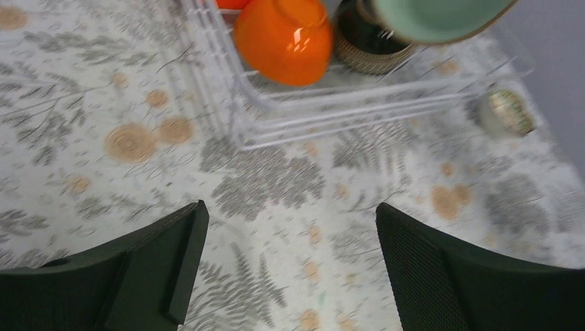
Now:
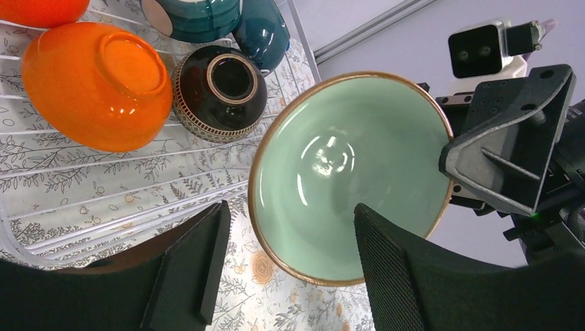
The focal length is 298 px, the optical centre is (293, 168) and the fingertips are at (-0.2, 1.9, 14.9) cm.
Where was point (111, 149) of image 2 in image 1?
[295, 83]
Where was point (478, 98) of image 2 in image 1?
out of view
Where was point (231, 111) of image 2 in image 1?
[386, 34]
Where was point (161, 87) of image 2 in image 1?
[323, 20]
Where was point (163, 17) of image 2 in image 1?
out of view
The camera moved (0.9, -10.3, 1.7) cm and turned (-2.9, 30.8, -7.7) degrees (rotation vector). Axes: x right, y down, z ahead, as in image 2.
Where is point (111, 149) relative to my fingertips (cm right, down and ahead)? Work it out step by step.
Match in image 1: (295, 83)
Lens distortion: small
With the camera's turn undone = (295, 83) rotated by (2.9, -30.8, 7.7) degrees = (133, 41)
Parallax in y = 41 - 149 = -108 px
Pixels from centre = 41 - 168 = -127 px
Depth = (focal length · move down - pixels from centre · move ahead) / parallax = (298 · (-10.3) - (-127) · 1.7) / (-108) = (-3069.4 - (-215.9)) / (-108) = -2853.5 / (-108) = 26.4 cm
Right of the camera ≈ -16.4 cm
Down from the camera ≈ -1.7 cm
From the fingertips = (right, down, depth) - fingertips = (-16.4, -1.7, 26.4) - (-0.2, 1.9, 14.9) = (-16.2, -3.6, 11.5) cm
Between the fingers? no
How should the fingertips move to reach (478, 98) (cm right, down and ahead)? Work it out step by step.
Match in image 1: out of view, so can't triangulate
Depth ≈ 23.4 cm
Right of the camera ≈ 14.7 cm
Down from the camera ≈ -5.6 cm
From the fingertips = (right, down, depth) - fingertips = (14.7, -5.6, 23.4) - (-0.2, 1.9, 14.9) = (14.9, -7.5, 8.5) cm
Between the fingers? no
